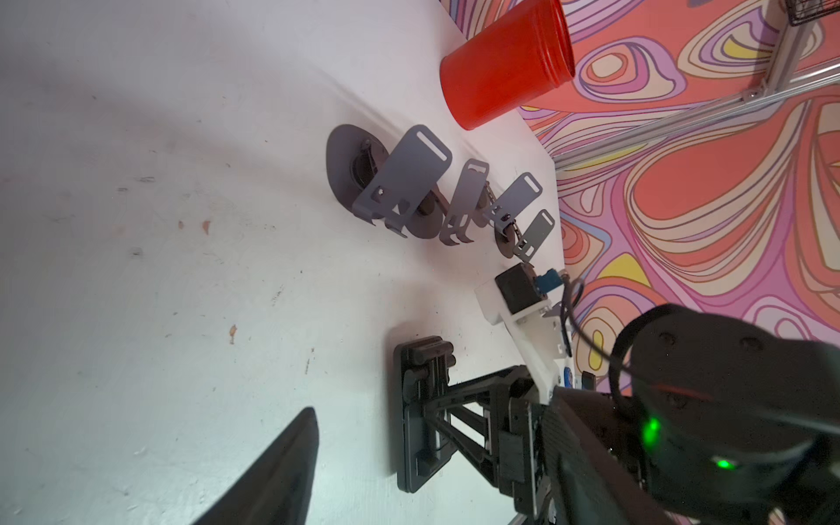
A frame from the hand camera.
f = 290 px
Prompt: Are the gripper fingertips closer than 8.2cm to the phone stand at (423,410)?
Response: No

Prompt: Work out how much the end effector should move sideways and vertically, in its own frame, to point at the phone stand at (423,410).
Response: Right: 0.1cm, then down: 14.1cm

